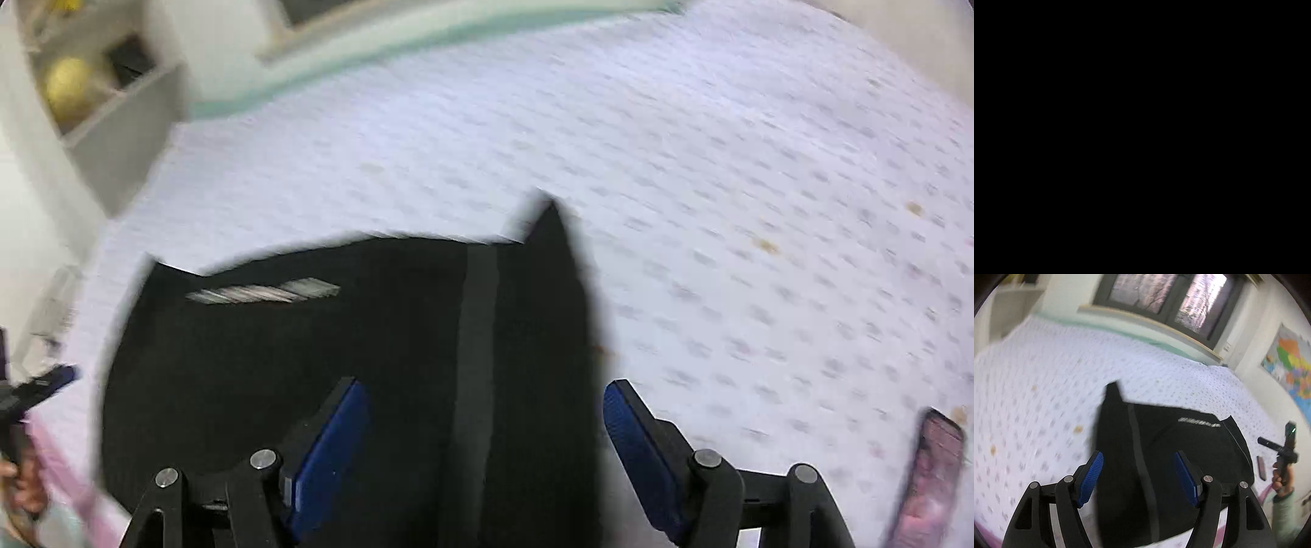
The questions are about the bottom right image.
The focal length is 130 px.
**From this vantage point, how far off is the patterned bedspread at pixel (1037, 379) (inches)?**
11.1 in.

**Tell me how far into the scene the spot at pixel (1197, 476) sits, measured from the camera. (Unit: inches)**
It's roughly 3.0 in from the lens.

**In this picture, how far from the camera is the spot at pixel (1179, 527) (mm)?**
About 147 mm from the camera.

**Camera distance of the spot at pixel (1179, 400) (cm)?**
Roughly 49.8 cm from the viewpoint.

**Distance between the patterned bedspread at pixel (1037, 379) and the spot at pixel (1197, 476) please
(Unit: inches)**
16.7 in or so.

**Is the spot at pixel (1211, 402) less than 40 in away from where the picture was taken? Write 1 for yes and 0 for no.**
1

